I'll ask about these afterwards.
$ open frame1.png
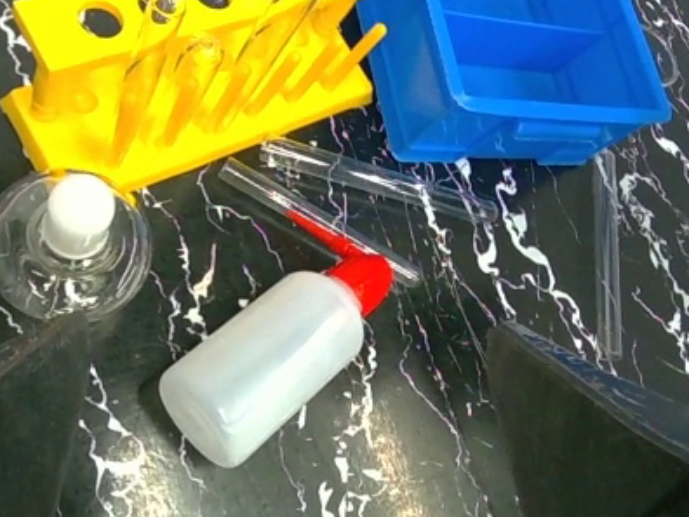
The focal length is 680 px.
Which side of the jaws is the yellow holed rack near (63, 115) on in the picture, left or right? left
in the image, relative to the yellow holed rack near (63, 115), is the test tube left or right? right
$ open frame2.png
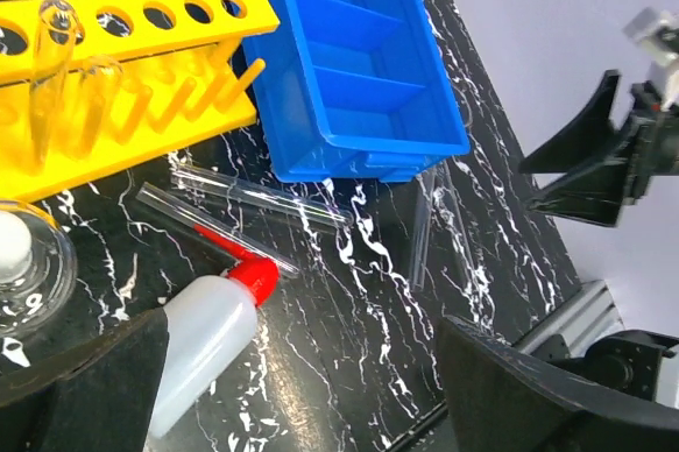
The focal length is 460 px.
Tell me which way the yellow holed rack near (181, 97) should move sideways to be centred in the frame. right
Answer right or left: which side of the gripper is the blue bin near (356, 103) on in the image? right
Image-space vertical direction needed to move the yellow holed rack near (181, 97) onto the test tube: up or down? down
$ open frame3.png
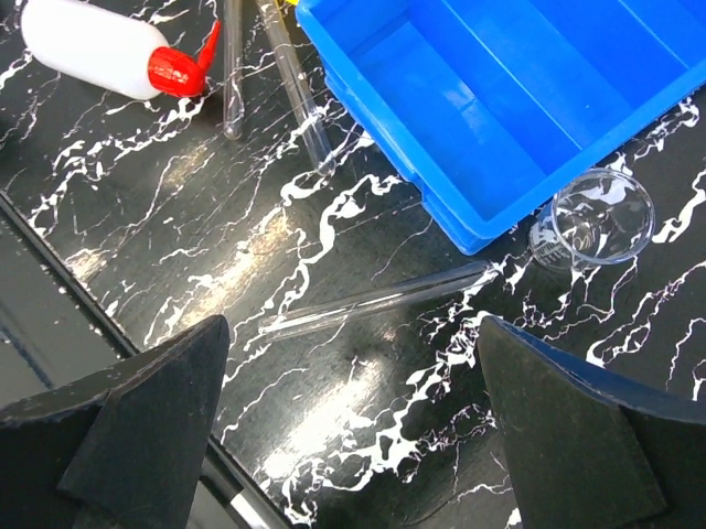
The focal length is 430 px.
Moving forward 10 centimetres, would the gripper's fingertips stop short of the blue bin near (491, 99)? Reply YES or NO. YES
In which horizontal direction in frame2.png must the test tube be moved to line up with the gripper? right
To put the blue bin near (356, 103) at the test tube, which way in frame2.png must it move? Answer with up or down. down
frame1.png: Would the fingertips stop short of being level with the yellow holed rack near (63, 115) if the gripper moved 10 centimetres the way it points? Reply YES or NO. YES
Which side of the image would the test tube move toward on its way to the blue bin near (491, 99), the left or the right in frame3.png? right
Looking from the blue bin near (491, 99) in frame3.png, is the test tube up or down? down
